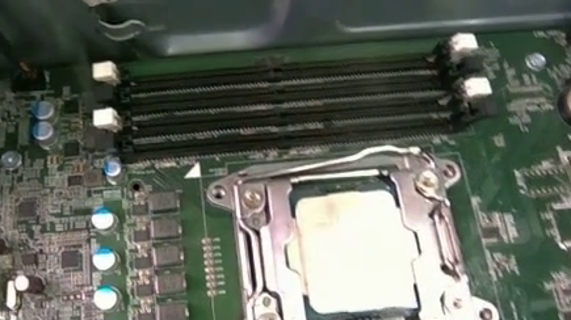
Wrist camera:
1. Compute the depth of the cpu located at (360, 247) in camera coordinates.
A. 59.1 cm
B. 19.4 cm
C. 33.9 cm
B
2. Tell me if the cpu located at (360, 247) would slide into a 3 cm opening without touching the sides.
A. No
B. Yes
A
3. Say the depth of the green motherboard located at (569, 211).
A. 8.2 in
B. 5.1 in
A
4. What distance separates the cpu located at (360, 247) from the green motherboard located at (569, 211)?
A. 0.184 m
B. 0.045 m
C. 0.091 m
C
